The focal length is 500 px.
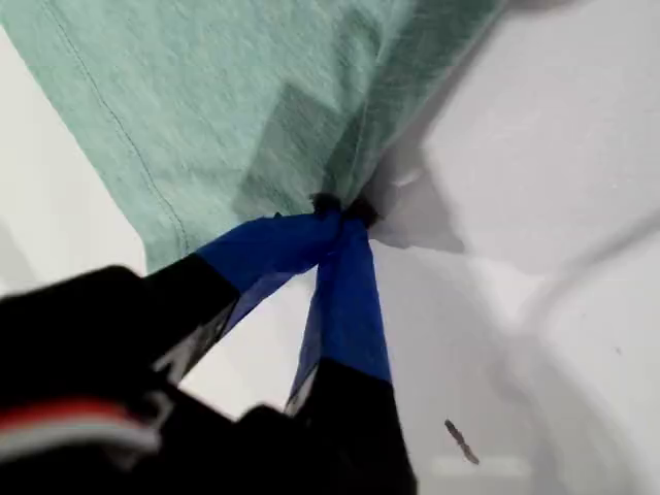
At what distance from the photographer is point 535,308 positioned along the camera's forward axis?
0.420ft

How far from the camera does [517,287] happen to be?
12.8 centimetres

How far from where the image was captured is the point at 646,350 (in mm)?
118

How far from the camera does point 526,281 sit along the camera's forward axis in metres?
0.13

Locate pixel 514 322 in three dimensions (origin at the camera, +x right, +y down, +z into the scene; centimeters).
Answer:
(4.9, 1.9, 13.3)

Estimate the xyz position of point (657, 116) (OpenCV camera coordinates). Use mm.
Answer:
(64, -26, 99)

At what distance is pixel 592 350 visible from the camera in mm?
125

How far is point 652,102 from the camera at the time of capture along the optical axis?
0.324ft

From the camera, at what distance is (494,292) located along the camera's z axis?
13.2 cm

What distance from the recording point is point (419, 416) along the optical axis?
6.40 inches

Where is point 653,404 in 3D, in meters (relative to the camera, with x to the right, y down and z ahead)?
(0.079, 0.038, 0.123)

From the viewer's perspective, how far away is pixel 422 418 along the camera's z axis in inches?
6.40
